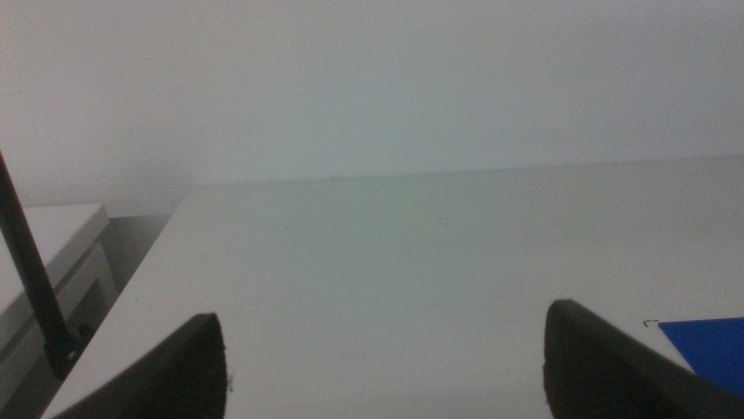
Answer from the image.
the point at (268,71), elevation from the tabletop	14 centimetres.
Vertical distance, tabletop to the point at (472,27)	18 centimetres.
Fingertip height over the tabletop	17 centimetres.
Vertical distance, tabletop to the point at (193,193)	0 centimetres.
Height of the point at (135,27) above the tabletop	20 centimetres.
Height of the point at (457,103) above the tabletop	9 centimetres.
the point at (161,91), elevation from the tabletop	13 centimetres.
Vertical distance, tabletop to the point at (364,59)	15 centimetres.
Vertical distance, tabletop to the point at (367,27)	18 centimetres.
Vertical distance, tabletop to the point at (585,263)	0 centimetres.
